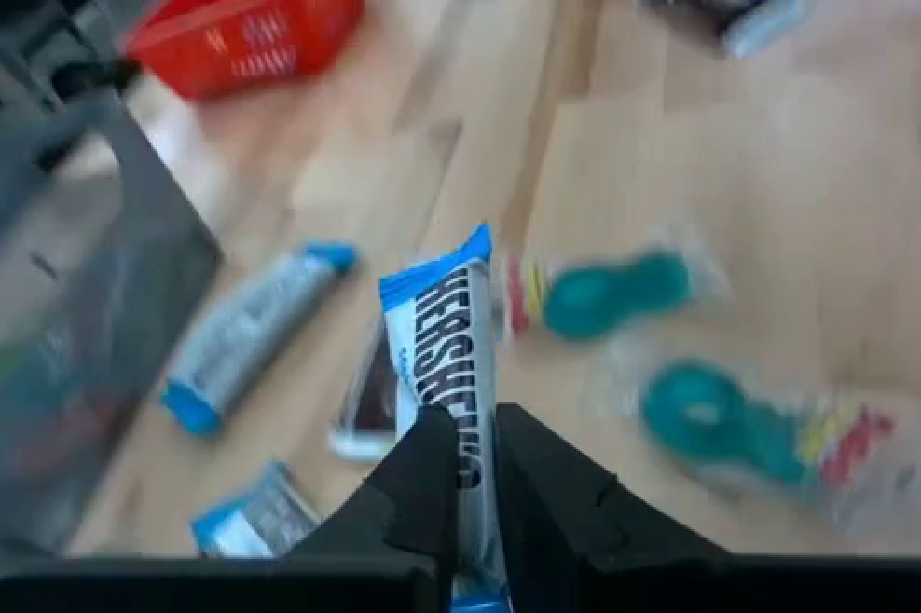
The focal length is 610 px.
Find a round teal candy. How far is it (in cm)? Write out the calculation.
Position in the image: (603, 293)
Endpoints: (542, 311), (690, 282)
Size in pixels = √((690 − 542)² + (311 − 282)²) = 151 px
Real size ≈ 4.5 cm
Distance from the camera = focal length × real size ÷ size in pixels = 610 × 4.5 ÷ 151 = 18.2 cm
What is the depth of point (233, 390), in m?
0.219
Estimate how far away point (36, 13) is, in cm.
378.2
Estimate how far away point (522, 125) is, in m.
0.263
